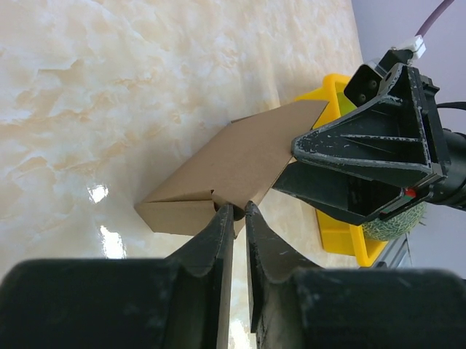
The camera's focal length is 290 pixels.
Measured only along the gripper's pointing direction, how far away from the fingertips is the paper box at [233, 163]?
Approx. 1.7 inches
Is the paper box at [233, 163] on the gripper's line, within 1 inch? Yes or no?
Yes
